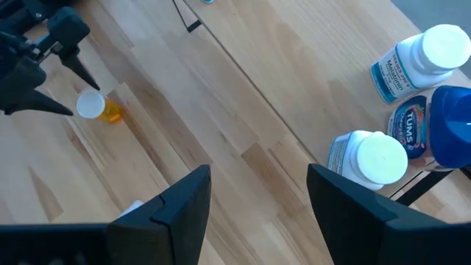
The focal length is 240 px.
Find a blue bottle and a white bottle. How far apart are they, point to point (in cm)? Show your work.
Blue bottle: pixel (429, 126), depth ≈ 19.8 cm
White bottle: pixel (419, 62), depth ≈ 20.3 cm
Gap across the image ≈ 5.5 cm
Depth gap = 20.3 - 19.8 = 0.5 cm
Distance = √(gap across the image² + depth gap²) = √(5.5² + 0.5²) = 5.5 cm
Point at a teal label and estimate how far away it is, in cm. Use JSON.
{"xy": [408, 122], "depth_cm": 22.7}
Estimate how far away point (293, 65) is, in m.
0.287
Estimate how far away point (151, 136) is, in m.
0.441
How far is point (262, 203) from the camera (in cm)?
41.4
